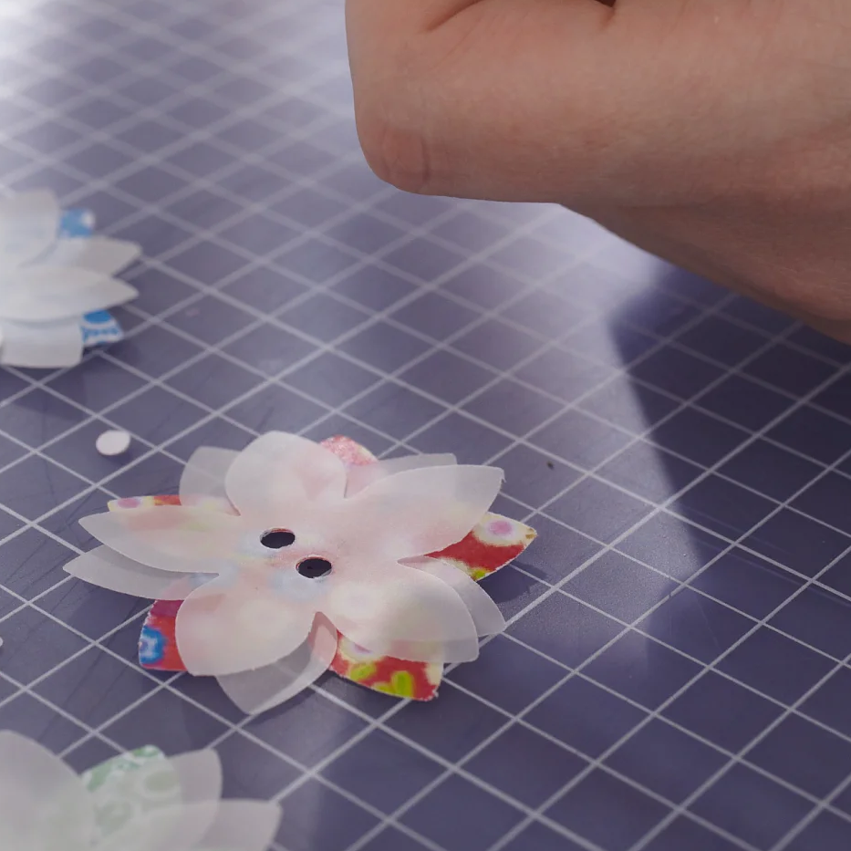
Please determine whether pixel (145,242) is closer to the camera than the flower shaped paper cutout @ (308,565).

no

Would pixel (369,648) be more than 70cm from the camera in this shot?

no

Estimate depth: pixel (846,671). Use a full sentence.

The range from the camera to pixel (846,671) is 11.9in.

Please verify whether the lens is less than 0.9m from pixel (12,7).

yes

